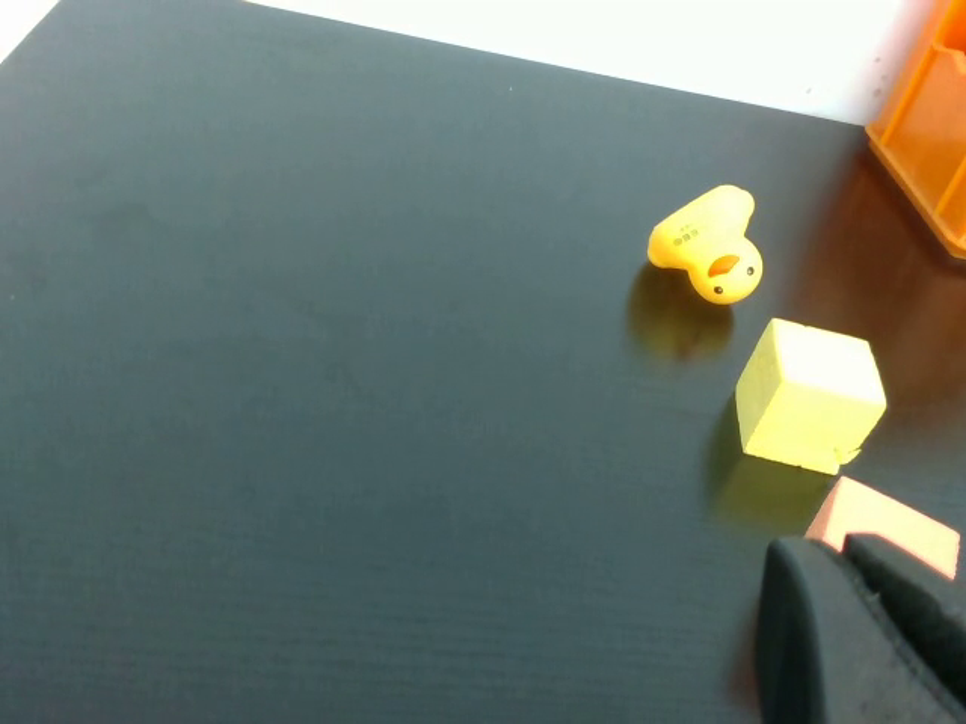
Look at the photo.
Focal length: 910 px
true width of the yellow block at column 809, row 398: 0.05 m
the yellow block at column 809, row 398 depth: 0.30 m
